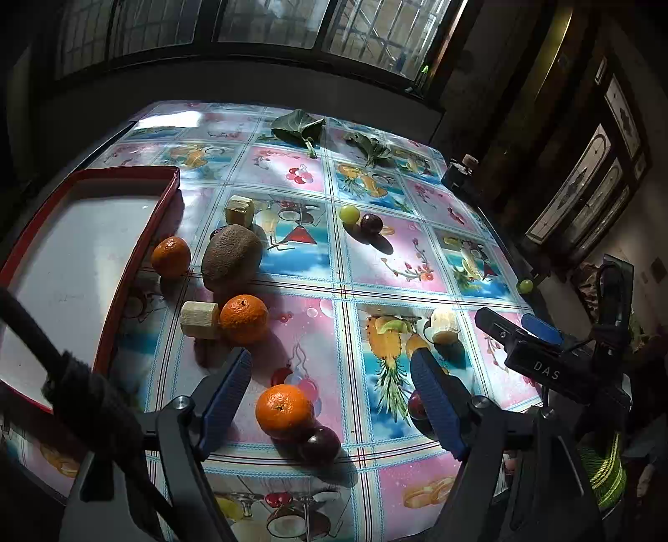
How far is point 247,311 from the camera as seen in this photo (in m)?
0.16

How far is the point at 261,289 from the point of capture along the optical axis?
0.21 meters

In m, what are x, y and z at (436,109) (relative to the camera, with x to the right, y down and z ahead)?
(0.584, -0.965, 1.107)

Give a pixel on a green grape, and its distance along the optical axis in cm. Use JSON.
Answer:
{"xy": [350, 214], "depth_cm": 29.2}

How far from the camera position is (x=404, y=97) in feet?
3.47

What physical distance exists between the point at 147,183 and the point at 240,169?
5.25 inches

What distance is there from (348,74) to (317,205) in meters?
1.12

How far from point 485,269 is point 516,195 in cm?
138.3

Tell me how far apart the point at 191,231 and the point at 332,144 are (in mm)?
354

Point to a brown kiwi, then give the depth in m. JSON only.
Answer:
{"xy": [232, 257], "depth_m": 0.184}

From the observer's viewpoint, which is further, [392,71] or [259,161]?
[392,71]

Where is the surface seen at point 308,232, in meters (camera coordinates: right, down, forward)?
(-0.025, -0.054, 0.275)

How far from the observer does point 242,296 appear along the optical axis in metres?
0.17

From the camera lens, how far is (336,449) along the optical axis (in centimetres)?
13.3

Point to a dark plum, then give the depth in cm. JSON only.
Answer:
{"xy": [370, 224], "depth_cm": 28.6}

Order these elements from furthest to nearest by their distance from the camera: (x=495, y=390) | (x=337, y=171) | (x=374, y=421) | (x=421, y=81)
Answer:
1. (x=421, y=81)
2. (x=337, y=171)
3. (x=495, y=390)
4. (x=374, y=421)

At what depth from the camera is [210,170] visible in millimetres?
305

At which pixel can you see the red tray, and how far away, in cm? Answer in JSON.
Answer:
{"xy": [138, 246], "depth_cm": 17.0}

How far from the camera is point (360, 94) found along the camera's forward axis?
1034 mm

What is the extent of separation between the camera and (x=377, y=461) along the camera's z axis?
0.485 feet

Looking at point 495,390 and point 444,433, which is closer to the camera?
point 444,433
